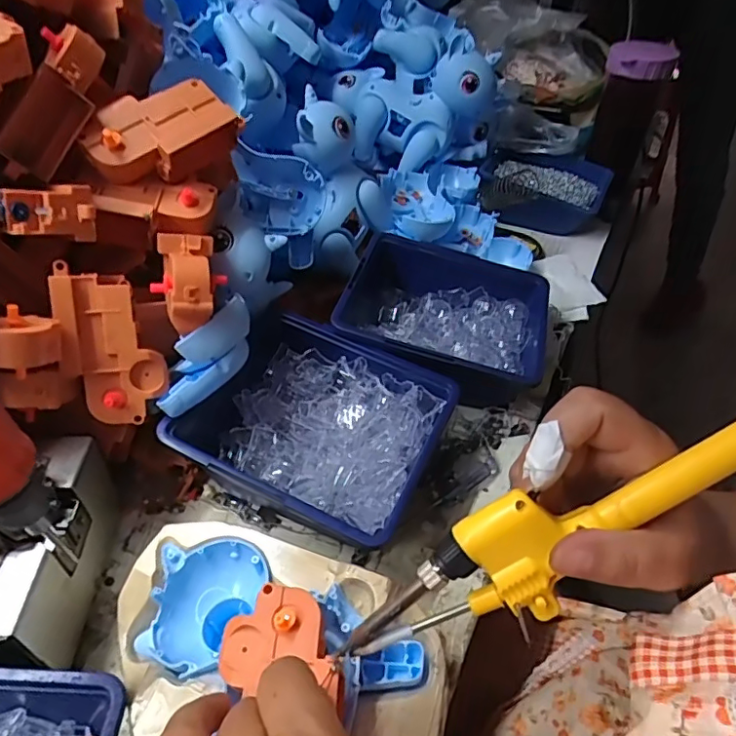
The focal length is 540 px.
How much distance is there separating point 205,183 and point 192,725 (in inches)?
12.77

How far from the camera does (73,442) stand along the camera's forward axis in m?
0.338

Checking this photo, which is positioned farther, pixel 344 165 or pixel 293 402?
pixel 344 165

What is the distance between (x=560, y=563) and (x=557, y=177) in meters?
0.575

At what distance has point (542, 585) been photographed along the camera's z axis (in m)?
0.222

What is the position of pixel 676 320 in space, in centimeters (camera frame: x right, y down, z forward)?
(88.3, -13.6, 156.0)

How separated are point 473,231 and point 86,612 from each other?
502 millimetres

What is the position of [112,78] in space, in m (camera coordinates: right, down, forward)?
(-0.182, -0.206, 0.391)

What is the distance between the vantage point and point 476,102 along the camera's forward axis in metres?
0.596

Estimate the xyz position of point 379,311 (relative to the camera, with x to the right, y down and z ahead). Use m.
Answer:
(0.011, -0.052, 0.503)

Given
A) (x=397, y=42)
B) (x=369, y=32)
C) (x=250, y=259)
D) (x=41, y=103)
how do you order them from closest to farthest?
(x=41, y=103)
(x=250, y=259)
(x=397, y=42)
(x=369, y=32)

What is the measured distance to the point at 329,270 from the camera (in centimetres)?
52.0

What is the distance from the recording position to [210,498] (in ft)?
1.307

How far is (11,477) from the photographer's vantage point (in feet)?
0.647

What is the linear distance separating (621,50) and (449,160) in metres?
0.206

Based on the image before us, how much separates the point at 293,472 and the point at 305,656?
14.0 cm

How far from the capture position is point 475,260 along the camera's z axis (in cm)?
50.0

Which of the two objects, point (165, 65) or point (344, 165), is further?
point (344, 165)

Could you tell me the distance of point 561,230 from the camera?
0.640 m

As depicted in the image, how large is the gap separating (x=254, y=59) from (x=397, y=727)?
0.489 m

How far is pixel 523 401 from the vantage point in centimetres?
45.5

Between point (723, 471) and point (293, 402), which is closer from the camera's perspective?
point (723, 471)

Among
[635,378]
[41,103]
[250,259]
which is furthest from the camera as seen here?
[635,378]
